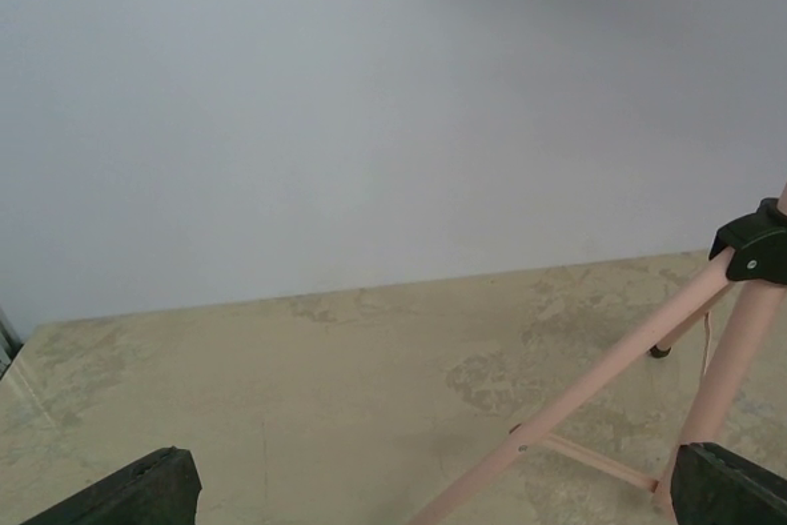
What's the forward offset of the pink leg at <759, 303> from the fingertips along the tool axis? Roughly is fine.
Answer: 16 cm.
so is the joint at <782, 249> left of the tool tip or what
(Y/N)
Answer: N.
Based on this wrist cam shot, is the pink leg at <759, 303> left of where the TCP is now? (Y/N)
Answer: N.
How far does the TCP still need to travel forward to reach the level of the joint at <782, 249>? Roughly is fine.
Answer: 14 cm.
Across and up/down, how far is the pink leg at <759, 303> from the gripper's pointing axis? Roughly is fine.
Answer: Right by 16 cm and down by 4 cm.
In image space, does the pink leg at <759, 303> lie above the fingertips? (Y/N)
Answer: Y.
